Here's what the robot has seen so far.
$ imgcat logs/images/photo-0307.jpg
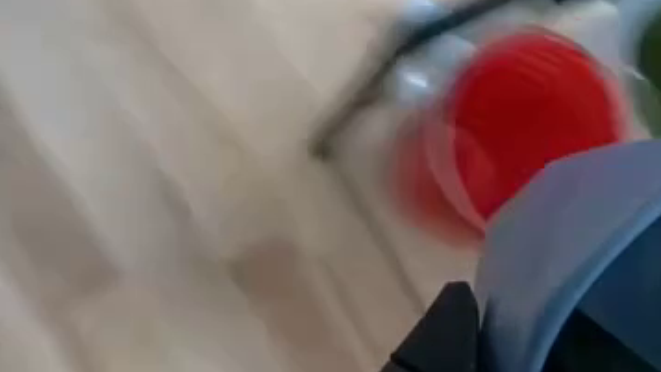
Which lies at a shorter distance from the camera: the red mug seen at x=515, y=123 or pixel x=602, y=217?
pixel x=602, y=217
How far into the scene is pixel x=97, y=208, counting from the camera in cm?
32.9
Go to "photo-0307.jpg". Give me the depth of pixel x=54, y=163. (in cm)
32.8
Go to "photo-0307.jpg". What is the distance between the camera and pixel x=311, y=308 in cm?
34.4
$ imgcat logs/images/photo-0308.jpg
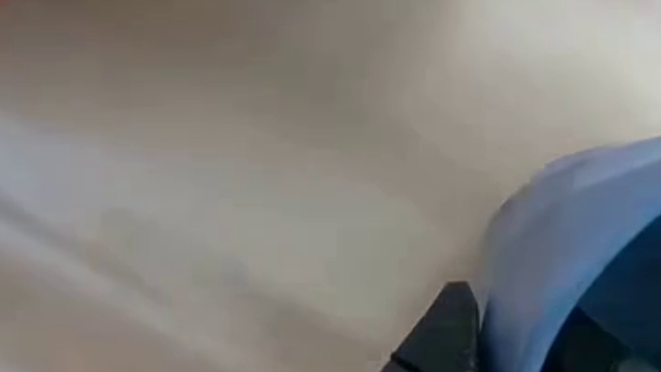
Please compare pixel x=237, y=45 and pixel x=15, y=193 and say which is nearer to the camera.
pixel x=237, y=45
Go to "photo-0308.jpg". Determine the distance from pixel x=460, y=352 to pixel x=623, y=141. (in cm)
12.6
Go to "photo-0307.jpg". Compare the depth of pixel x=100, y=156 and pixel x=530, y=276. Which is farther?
pixel x=100, y=156
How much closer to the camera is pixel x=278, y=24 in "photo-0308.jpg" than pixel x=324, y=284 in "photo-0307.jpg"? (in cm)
16.5
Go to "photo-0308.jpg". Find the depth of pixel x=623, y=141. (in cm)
17.0
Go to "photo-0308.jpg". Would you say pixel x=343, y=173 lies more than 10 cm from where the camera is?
yep
